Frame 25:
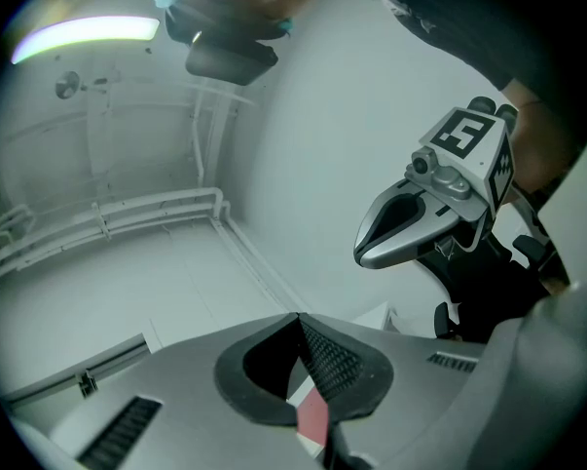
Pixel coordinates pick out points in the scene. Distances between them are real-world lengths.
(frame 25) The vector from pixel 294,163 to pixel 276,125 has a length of 0.52 metres.
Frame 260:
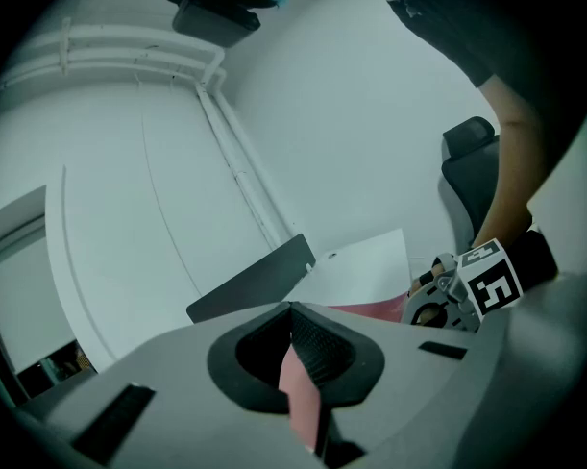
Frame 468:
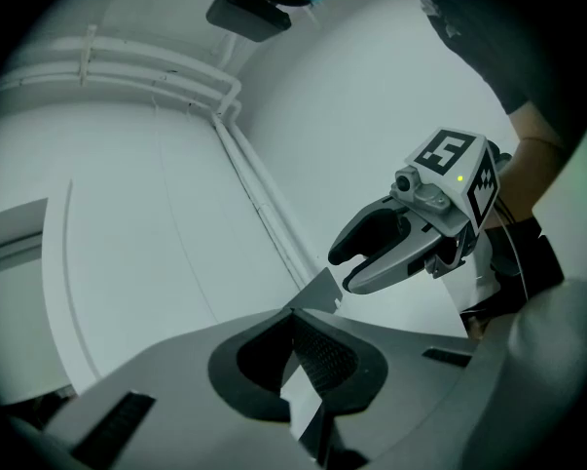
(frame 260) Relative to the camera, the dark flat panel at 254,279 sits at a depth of 0.62 metres.
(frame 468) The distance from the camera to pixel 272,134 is 1.03 metres.
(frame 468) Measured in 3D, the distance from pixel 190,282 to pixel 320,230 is 0.78 metres.
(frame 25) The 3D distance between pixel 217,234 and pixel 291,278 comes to 1.01 metres.
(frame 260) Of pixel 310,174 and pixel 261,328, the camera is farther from pixel 310,174.
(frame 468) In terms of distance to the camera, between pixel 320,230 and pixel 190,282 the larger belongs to pixel 320,230.
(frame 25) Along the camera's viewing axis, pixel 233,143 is 1.76 metres out.
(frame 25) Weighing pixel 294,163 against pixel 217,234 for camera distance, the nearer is pixel 294,163.
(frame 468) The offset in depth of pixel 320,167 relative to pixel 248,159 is -0.21 metres.
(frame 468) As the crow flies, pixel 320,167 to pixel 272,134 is 0.51 metres.
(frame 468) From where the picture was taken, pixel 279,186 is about 1.06 metres away.
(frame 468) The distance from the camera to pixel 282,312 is 0.10 metres.
